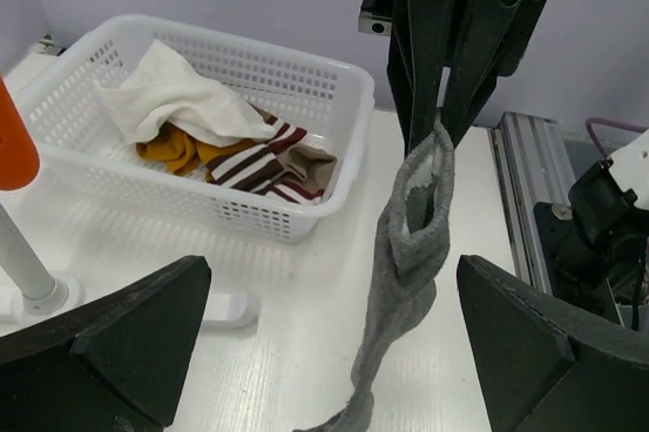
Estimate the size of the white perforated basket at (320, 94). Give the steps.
Real span ~ 34.9 cm
Edges: (31, 84), (360, 162)
Apparent span = sqrt((360 - 31)**2 + (162 - 84)**2) = 338 px
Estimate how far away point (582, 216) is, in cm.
48.3
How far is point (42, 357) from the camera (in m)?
0.071
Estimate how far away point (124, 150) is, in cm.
56.5
